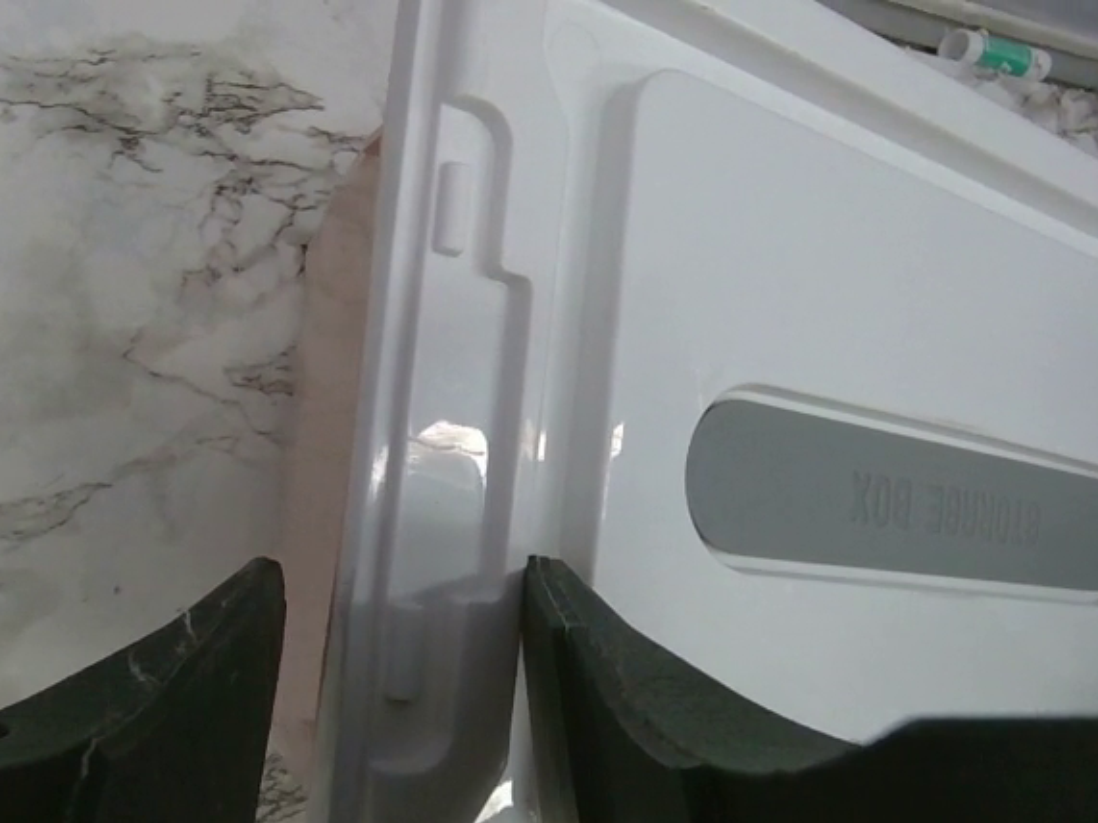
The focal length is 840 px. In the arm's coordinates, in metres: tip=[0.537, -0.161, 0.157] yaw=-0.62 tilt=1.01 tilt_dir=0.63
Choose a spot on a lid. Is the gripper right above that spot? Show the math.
Lid: pixel (802, 354)
Spot straight below the gripper: (405, 576)
Error right in the image ≈ 0.080 m
Error up in the image ≈ 0.044 m
Image right, in the arm's axes = (cos(yaw), sin(yaw)) = (cos(-0.62), sin(-0.62)) = (0.814, -0.581)
Image up, in the arm's axes = (-sin(yaw), cos(yaw)) = (0.581, 0.814)
Move = error right × image right + error up × image up = 0.080 × (0.814, -0.581) + 0.044 × (0.581, 0.814) = (0.091, -0.011) m
New position = tip + move = (0.537, -0.161) + (0.091, -0.011) = (0.628, -0.172) m
Length of the move = √(0.091² + (-0.011)²) = 0.092 m
Lined up (within 0.02 m)? 0.092 ≥ 0.02, so no
